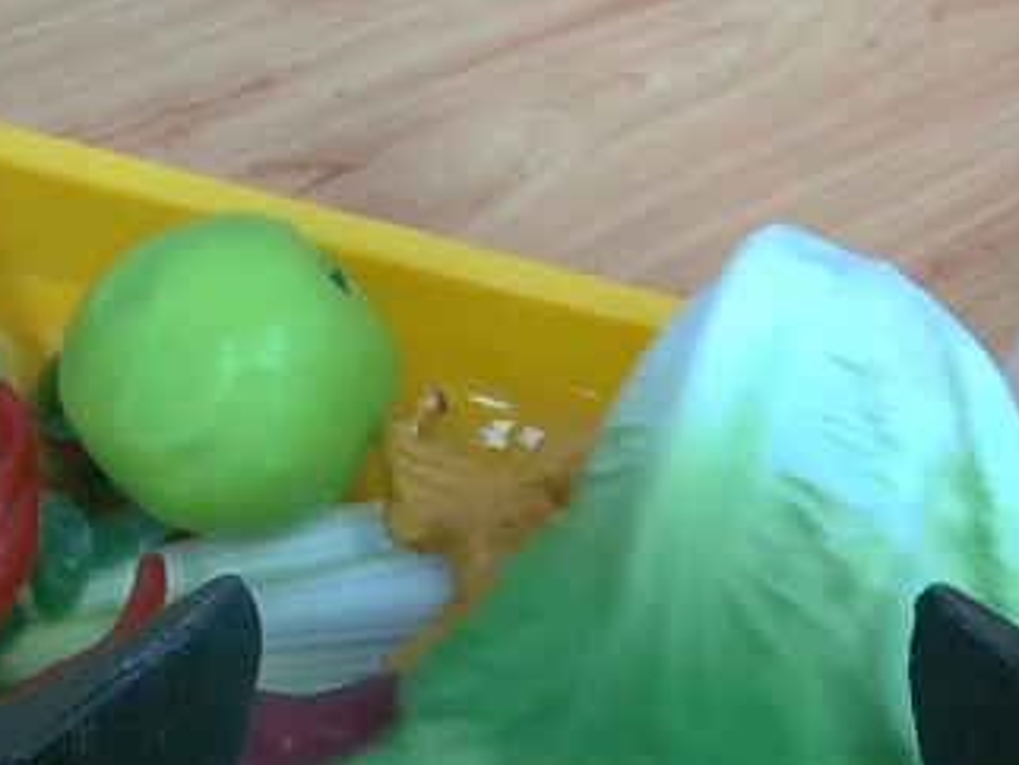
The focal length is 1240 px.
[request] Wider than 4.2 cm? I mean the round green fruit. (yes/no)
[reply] Yes.
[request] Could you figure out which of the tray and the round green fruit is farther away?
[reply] In terms of distance to the camera, between the tray and the round green fruit the larger belongs to the tray.
